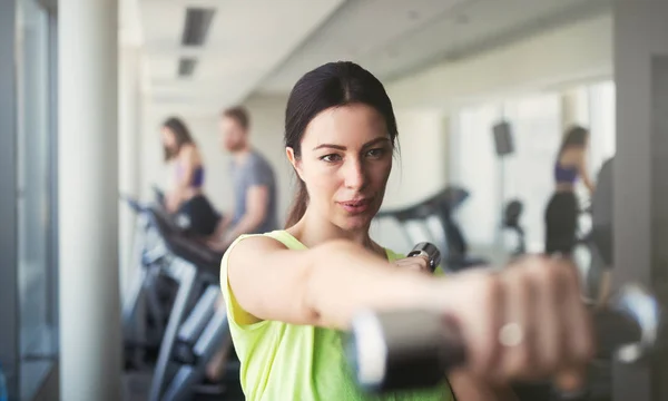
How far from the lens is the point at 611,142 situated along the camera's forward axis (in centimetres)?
405

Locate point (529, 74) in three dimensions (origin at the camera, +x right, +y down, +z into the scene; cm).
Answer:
(108, -70, 513)

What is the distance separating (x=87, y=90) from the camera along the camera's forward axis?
10.4 feet

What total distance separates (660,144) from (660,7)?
534 millimetres

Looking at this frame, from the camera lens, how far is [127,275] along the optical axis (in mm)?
8523

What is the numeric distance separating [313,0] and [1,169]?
2.08 metres

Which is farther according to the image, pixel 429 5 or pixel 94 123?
pixel 429 5

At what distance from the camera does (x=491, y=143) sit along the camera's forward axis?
226 inches

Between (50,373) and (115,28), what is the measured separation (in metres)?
2.12

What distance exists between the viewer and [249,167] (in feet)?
14.1

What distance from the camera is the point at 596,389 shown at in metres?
4.04

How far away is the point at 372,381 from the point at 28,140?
14.0 ft

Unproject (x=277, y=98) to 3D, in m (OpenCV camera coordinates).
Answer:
(-0.70, -1.27, 11.54)

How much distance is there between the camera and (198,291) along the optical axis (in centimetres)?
462

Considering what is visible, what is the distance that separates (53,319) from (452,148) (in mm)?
2729

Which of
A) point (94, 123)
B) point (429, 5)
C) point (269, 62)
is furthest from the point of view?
point (269, 62)

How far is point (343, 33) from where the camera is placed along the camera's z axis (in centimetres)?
613

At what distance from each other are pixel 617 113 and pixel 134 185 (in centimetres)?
698

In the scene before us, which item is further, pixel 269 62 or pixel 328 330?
pixel 269 62

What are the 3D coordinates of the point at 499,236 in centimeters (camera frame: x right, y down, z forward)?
(101, 22, 569)

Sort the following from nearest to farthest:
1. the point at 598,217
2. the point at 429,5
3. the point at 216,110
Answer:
the point at 598,217
the point at 429,5
the point at 216,110

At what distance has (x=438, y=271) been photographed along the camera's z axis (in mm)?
1062

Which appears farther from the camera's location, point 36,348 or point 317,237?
point 36,348
